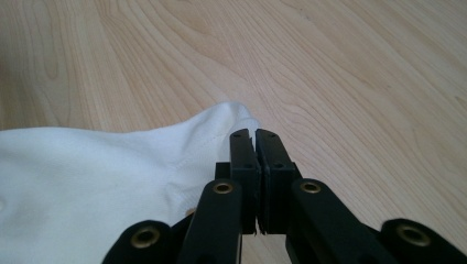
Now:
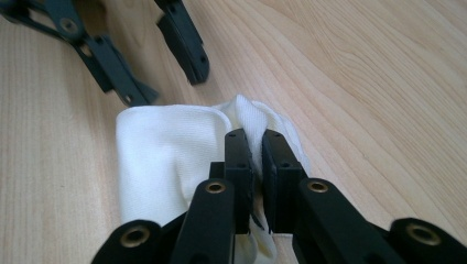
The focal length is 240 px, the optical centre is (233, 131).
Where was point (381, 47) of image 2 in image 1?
[328, 93]
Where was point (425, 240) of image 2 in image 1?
on the gripper
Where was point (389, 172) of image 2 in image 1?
hidden
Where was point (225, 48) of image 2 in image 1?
[159, 119]
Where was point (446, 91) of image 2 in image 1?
[393, 138]
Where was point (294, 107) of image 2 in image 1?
hidden
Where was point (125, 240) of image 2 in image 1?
on the gripper
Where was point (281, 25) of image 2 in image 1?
[221, 80]
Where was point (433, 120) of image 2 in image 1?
[379, 176]
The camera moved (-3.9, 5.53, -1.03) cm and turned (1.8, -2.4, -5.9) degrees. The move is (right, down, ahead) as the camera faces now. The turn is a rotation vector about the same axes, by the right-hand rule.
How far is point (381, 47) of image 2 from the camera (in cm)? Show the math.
In image 1: (328, 93)
Lens distortion: small
Without the rotation = (328, 93) rotated by (-1.8, 2.4, 5.9) degrees = (343, 111)
Shift in y = 111 - 47 = 64 px
Pixels from centre = 111 - 131 = -20 px
Depth = (focal length * move down - pixels from centre * move ahead) / shift = (240 * 5.53 - (-20) * (-1.03)) / 64 = (1327.2 - 20.6) / 64 = 1306.6 / 64 = 20.4 cm
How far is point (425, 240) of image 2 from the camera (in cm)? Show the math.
In image 1: it moves with the camera, so can't triangulate
Estimated depth ~ 5.2 cm
